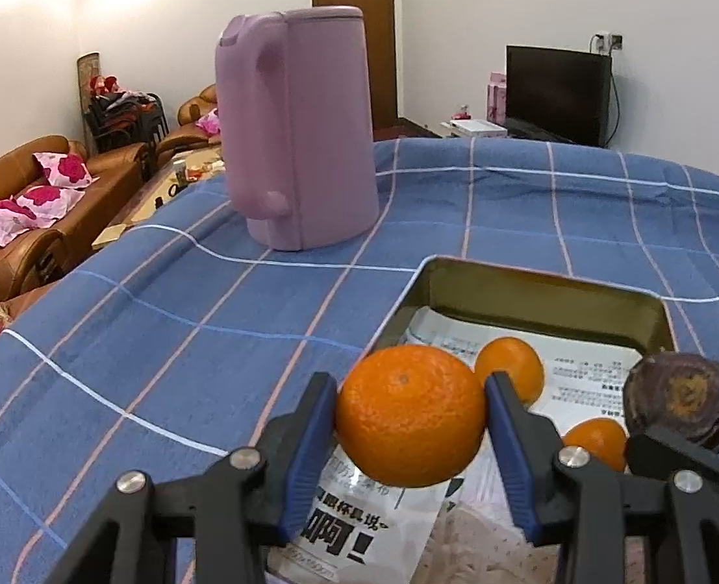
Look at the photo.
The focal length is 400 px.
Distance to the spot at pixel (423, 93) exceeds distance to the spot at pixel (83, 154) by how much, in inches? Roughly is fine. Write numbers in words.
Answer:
Twenty-nine inches
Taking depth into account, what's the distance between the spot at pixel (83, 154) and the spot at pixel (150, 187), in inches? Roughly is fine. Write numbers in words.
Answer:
Sixty-nine inches
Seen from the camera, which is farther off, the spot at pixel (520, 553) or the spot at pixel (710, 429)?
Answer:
The spot at pixel (520, 553)
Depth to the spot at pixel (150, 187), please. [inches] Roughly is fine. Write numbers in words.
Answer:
Seventy-four inches
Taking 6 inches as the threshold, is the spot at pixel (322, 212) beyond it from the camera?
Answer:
Yep
